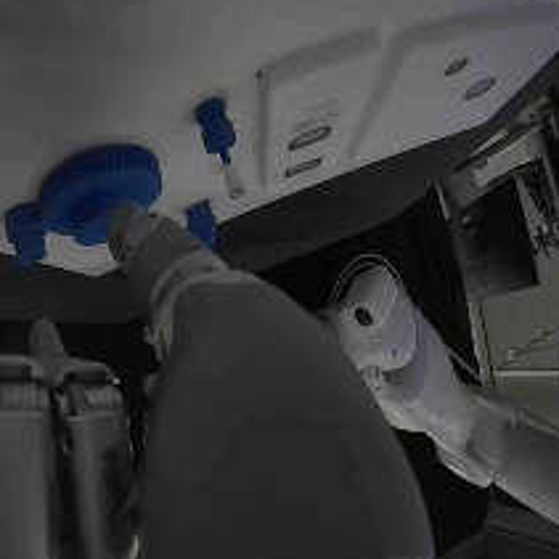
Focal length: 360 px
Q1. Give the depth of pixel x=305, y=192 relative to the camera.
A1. around 33.5 cm

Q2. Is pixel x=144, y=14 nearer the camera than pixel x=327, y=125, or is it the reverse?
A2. pixel x=144, y=14

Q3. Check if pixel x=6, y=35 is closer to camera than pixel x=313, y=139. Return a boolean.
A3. true

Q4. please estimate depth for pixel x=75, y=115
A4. around 10.6 cm

